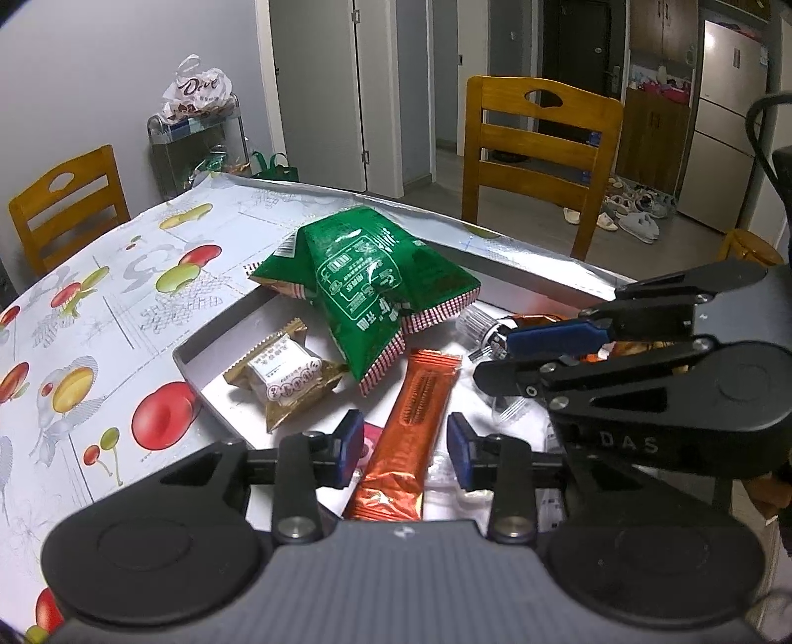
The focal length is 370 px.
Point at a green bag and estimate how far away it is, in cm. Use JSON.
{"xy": [367, 283], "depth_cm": 19.5}
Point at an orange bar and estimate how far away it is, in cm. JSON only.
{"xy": [421, 397], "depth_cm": 19.2}
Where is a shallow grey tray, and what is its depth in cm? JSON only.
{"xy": [188, 357], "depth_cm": 20.1}
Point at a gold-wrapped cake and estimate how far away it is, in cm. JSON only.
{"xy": [285, 377], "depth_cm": 18.6}
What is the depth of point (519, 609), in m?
0.039
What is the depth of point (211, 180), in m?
0.547
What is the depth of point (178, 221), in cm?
45.3
